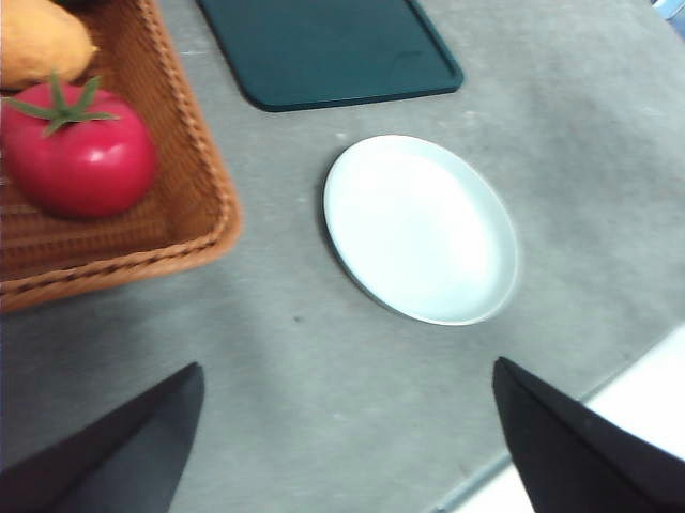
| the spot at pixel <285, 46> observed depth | 47cm |
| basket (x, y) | <194, 214> |
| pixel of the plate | <423, 229> |
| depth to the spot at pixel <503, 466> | 37cm |
